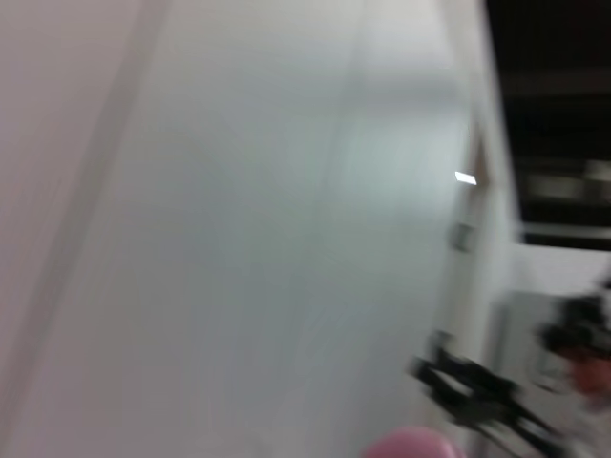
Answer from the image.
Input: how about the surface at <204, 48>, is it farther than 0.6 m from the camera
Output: Nope.
